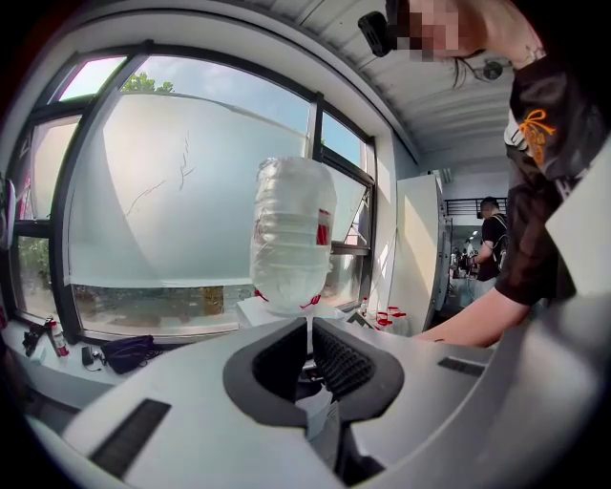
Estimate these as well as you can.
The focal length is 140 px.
Query: What's the camera's distance to the surface at column 186, row 273? Round it. Don't use digits.
Result: seventy centimetres
Query: What's the camera's distance to the surface at column 179, row 195? Round it. Don't use digits.
Result: sixty-four centimetres
Query: What's the camera's distance to the surface at column 316, row 209? Round it. Don't use digits.
Result: thirty-nine centimetres
Query: What's the camera's distance to the surface at column 369, row 127? Round it. Don't use digits.
Result: one hundred forty-three centimetres
Query: What's the camera's distance to the surface at column 372, row 203? Round it. Don't use digits.
Result: one hundred fifty-nine centimetres
Query: What's the camera's distance to the surface at column 426, row 148? Round it. Don't use digits.
Result: one hundred seventy-nine centimetres
Query: depth from camera for the surface at column 192, row 188
Round it. Don't use digits.
Result: sixty-eight centimetres
Query: Please estimate how far the surface at column 369, row 127 lies from the surface at column 426, row 148. Round it. Don't use digits.
Result: one hundred thirty-two centimetres
